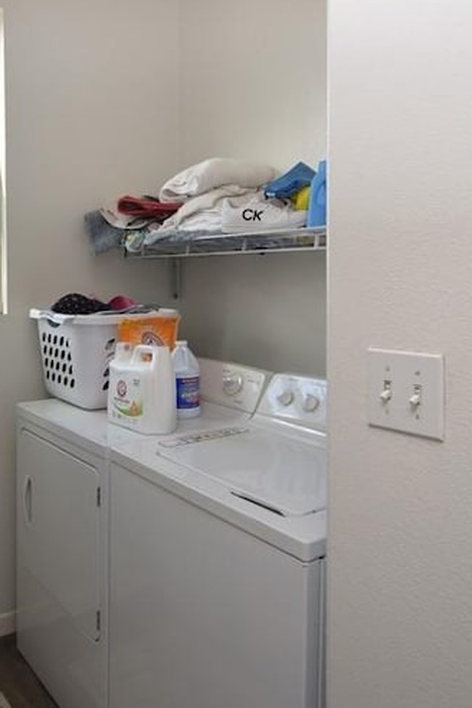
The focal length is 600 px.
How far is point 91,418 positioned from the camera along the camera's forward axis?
1949mm

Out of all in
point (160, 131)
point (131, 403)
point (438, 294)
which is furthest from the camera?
point (160, 131)

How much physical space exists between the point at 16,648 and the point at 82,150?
6.31ft

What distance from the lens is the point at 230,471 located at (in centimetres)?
146

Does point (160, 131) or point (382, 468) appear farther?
point (160, 131)

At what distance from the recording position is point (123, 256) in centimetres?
248

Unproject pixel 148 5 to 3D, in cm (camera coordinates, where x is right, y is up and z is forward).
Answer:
(-38, 155, 245)

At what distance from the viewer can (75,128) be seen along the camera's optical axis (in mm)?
2262

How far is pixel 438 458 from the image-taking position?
0.94 m

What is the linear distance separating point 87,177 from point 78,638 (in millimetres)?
1647

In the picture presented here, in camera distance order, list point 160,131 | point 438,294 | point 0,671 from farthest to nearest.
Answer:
point 160,131
point 0,671
point 438,294

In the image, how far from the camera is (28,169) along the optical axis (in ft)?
7.02

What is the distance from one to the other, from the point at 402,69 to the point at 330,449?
2.07ft

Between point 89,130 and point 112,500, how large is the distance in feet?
4.94

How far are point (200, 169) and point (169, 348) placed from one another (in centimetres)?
63

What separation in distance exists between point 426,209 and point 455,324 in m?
0.17

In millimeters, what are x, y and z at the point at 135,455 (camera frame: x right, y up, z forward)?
(-262, -252, 1535)

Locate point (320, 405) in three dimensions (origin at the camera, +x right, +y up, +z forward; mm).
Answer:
(227, -134, 1771)

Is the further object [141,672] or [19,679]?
[19,679]

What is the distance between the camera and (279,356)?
2239 millimetres

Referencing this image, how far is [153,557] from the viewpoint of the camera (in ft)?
4.82

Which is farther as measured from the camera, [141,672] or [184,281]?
[184,281]

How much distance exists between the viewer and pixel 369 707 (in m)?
1.07
